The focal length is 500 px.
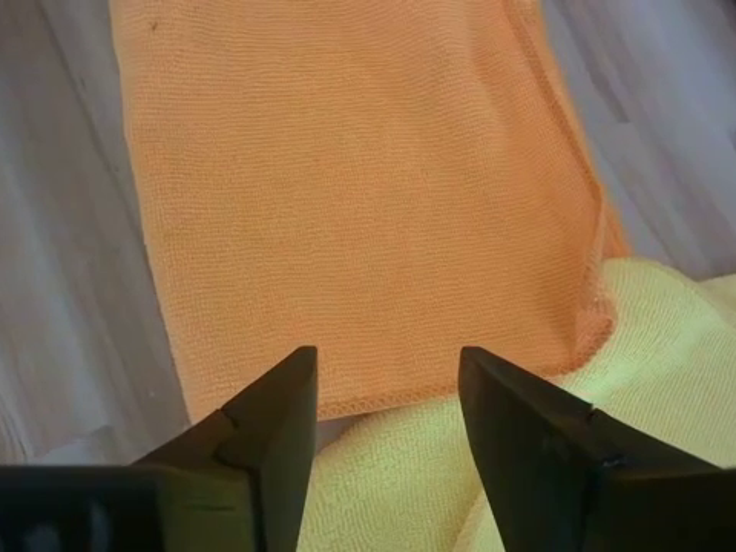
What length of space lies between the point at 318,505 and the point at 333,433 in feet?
0.085

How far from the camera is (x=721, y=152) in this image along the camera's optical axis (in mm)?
251

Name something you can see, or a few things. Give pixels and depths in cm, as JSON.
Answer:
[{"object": "yellow towel", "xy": [709, 353], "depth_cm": 21.4}]

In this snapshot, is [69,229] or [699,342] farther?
[699,342]

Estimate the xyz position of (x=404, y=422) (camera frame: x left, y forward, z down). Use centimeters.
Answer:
(-1.4, 19.3, 5.7)

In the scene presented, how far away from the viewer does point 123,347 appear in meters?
0.180

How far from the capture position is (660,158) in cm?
24.3

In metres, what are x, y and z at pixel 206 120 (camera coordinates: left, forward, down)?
(0.067, 0.204, -0.065)

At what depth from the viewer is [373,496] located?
0.606ft

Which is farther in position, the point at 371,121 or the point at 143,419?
the point at 371,121

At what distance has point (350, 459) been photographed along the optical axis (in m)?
0.188

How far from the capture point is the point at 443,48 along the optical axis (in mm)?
232

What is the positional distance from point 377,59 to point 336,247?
0.296ft

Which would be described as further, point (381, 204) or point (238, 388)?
point (381, 204)

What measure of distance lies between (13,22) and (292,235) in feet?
0.474

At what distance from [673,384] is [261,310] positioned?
17.1 cm

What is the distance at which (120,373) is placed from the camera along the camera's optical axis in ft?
0.585

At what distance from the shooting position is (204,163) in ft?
0.656
